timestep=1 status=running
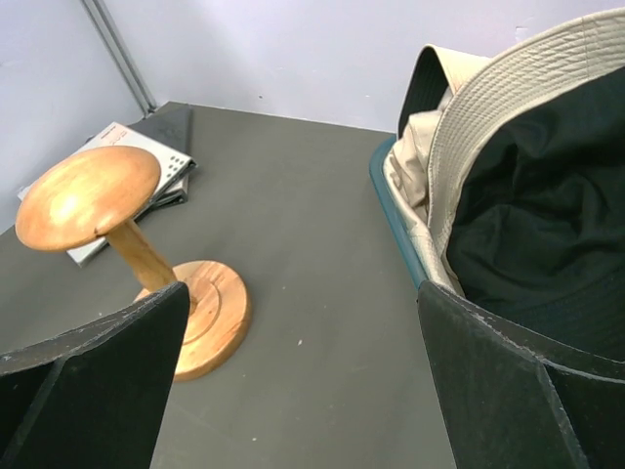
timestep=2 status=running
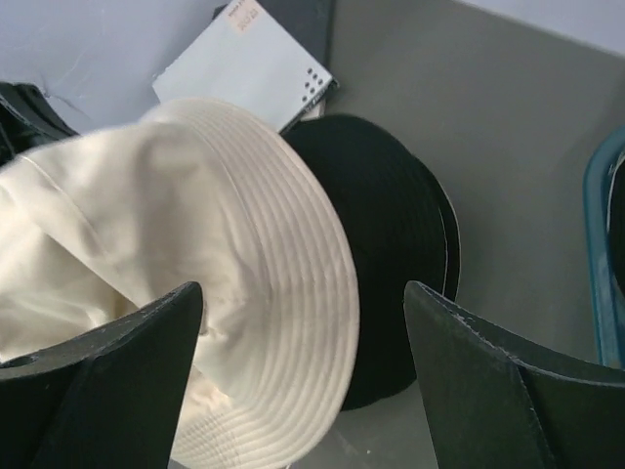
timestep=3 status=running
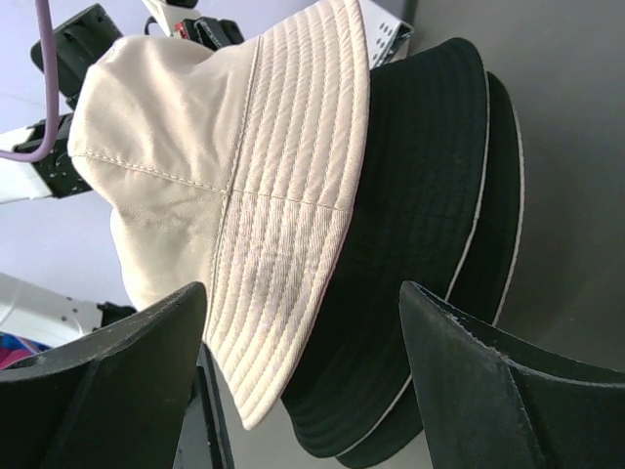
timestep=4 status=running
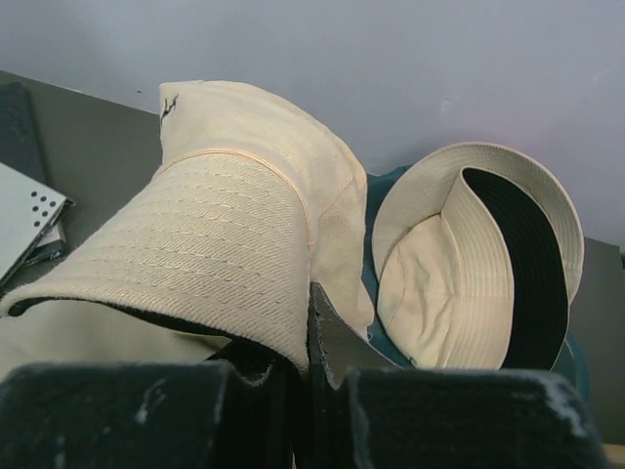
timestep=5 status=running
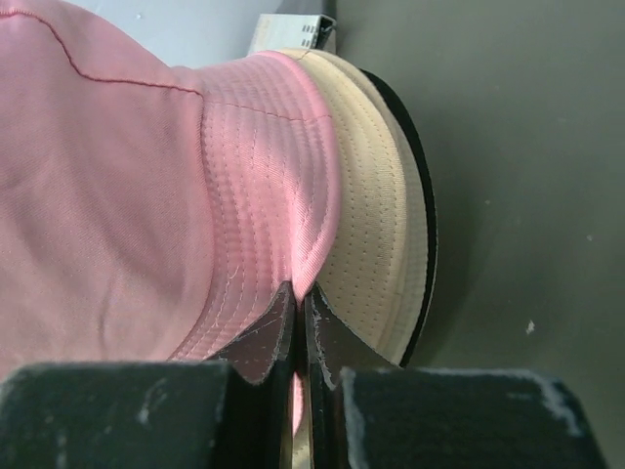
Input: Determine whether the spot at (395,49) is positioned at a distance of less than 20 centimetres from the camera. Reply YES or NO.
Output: NO
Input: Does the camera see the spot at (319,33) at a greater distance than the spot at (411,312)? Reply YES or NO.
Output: YES
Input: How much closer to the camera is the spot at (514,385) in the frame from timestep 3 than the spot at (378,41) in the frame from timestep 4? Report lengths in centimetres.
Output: 36.2
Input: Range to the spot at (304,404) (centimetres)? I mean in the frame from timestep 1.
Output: 38.0
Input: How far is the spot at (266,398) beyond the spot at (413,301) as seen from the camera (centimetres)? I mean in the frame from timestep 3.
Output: 4.7
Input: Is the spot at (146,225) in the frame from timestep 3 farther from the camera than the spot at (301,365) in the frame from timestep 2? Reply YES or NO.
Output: NO
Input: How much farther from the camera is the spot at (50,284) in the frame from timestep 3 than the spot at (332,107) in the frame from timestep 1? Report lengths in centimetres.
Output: 13.9
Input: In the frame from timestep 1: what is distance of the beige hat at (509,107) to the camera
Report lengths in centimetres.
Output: 38.8
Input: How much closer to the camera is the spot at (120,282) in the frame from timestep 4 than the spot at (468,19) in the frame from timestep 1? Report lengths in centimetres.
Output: 40.0
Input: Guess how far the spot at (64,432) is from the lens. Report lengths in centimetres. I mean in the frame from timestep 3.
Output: 6.1
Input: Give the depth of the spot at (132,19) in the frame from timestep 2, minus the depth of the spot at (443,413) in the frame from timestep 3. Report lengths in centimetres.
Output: 52.9
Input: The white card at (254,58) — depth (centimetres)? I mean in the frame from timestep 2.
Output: 58.8
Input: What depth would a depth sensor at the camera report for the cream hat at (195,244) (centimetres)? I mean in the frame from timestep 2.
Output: 20.6
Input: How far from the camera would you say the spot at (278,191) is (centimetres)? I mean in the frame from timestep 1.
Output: 60.0
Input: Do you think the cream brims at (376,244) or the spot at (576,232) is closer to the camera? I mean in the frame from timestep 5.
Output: cream brims at (376,244)
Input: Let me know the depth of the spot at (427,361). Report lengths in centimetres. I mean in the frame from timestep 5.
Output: 23.4
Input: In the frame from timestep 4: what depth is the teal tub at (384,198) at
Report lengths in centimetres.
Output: 53.9
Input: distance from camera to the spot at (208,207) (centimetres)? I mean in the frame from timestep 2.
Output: 21.1
